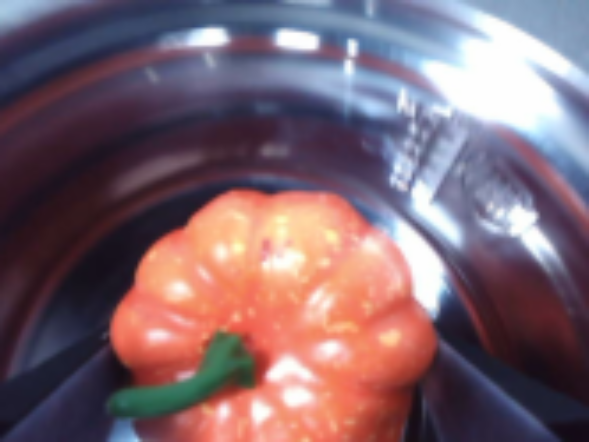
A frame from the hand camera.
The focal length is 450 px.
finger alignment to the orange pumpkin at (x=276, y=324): 0.1 cm to the right, 1.7 cm up.
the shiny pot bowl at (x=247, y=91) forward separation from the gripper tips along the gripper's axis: 5.1 cm.
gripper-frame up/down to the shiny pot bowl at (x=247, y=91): 6.4 cm up.
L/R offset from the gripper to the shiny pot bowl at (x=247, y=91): 0.9 cm to the left.
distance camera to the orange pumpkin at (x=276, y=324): 10.5 cm.
